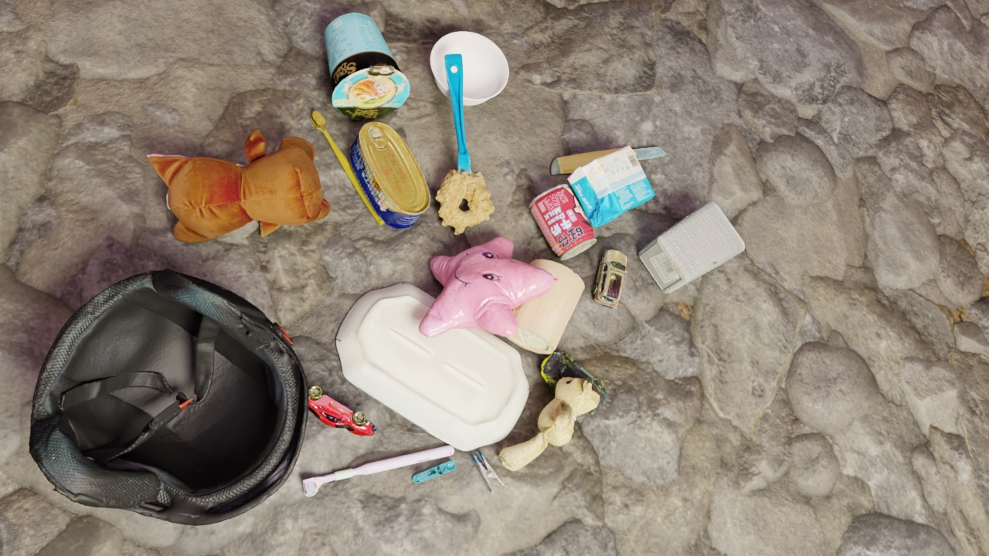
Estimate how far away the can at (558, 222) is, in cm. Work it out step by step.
Edge pixels: (545, 190), (580, 253)
Physical span ~ 10.3 cm
Apparent span = sqrt((580 - 545)**2 + (253 - 190)**2) = 72 px
Focal length ~ 710 px
Depth = focal length * physical span / apparent span = 710 * 10.3 / 72 = 101.6 cm
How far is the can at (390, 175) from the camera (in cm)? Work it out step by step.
Edge pixels: (363, 125), (415, 222)
Physical span ~ 15.2 cm
Apparent span = sqrt((415 - 363)**2 + (222 - 125)**2) = 110 px
Depth = focal length * physical span / apparent span = 710 * 15.2 / 110 = 98.1 cm
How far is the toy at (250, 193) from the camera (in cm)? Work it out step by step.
Edge pixels: (167, 207), (318, 171)
Physical span ~ 19.5 cm
Apparent span = sqrt((318 - 167)**2 + (207 - 171)**2) = 155 px
Depth = focal length * physical span / apparent span = 710 * 19.5 / 155 = 89.3 cm
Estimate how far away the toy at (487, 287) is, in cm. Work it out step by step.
Edge pixels: (436, 280), (555, 280)
Physical span ~ 15.7 cm
Apparent span = 555 - 436 = 119 px
Depth = focal length * physical span / apparent span = 710 * 15.7 / 119 = 93.7 cm
